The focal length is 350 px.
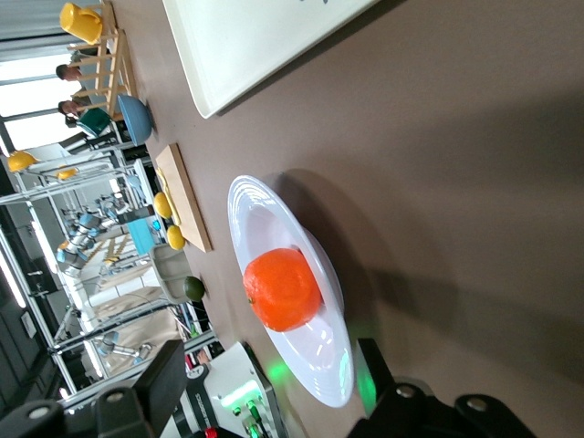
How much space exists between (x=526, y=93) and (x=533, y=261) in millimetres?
64

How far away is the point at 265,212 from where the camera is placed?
328 millimetres

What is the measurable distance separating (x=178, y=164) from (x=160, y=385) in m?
0.657

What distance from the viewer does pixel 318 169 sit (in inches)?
10.15

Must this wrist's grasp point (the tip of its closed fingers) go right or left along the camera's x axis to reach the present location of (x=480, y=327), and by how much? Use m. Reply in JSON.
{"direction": "right", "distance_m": 0.102}

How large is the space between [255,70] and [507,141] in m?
0.212

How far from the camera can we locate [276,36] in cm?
24.3

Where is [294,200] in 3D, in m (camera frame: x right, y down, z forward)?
(0.000, -0.018, 0.313)

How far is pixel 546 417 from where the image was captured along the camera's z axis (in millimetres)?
156

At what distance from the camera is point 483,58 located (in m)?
0.129

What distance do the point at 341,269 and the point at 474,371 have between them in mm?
118

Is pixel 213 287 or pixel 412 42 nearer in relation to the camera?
pixel 412 42

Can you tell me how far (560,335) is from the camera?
0.452 ft

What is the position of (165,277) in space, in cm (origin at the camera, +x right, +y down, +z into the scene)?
(-76.1, 34.0, 208.4)

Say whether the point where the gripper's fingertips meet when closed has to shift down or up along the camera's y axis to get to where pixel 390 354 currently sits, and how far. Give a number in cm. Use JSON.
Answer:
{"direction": "down", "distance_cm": 3.8}

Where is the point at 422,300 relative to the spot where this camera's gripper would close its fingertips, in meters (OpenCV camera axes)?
(0.086, -0.013, 0.041)

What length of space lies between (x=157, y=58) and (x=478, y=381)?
667 mm

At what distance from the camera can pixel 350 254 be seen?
0.258m

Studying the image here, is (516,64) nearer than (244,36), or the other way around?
(516,64)

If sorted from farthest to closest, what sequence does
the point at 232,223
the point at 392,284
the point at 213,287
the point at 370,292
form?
the point at 213,287, the point at 232,223, the point at 370,292, the point at 392,284

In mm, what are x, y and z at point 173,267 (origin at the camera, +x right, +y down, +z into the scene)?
(-725, 286, 2123)

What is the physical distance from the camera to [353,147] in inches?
8.43

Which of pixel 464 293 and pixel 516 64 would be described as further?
pixel 464 293

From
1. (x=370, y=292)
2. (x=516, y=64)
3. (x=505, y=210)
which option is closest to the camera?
(x=516, y=64)

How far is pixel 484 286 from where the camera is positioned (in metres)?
0.162

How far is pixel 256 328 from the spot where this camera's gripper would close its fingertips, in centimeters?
49.6

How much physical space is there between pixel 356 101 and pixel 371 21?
1.63 inches
